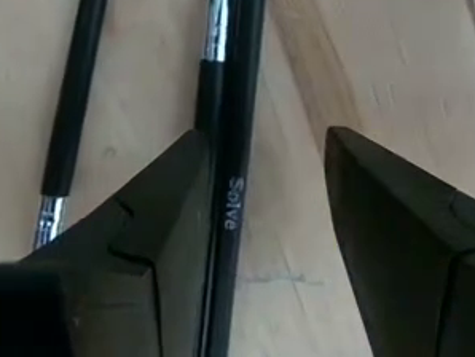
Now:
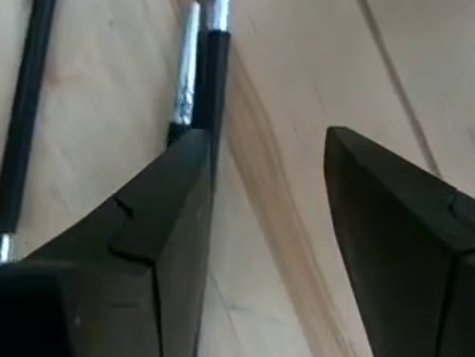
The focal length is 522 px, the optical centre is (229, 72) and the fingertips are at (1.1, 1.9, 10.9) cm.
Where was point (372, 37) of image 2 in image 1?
out of view
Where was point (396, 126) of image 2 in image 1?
out of view
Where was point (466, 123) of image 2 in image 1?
out of view
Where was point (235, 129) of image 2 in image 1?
[310, 89]
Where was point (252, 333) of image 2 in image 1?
[321, 310]
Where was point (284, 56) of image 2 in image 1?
[367, 12]
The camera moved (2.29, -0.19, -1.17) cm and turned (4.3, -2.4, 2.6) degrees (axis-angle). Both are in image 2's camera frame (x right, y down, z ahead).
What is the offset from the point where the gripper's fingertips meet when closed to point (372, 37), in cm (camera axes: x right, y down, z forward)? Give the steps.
Match in image 1: out of view, so can't triangulate
Depth by eye ≈ 12.9 cm
Right of the camera = (x - centre x) × depth / focal length = (372 - 229) × 12.9 / 522 = 3.5 cm
Down from the camera = (y - centre y) × depth / focal length = (37 - 72) × 12.9 / 522 = -0.9 cm
From the fingertips = (right, down, depth) - fingertips = (3.5, -0.9, 12.9) - (1.1, 1.9, 10.9) = (2.4, -2.8, 2.0) cm
Would the fingertips close on that exact spot? no
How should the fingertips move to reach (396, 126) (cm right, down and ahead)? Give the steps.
Match in image 1: out of view, so can't triangulate
Depth by eye ≈ 12.8 cm
Right of the camera = (x - centre x) × depth / focal length = (396 - 229) × 12.8 / 522 = 4.1 cm
Down from the camera = (y - centre y) × depth / focal length = (126 - 72) × 12.8 / 522 = 1.3 cm
From the fingertips = (right, down, depth) - fingertips = (4.1, 1.3, 12.8) - (1.1, 1.9, 10.9) = (3.0, -0.6, 1.9) cm
Would the fingertips close on that exact spot? no
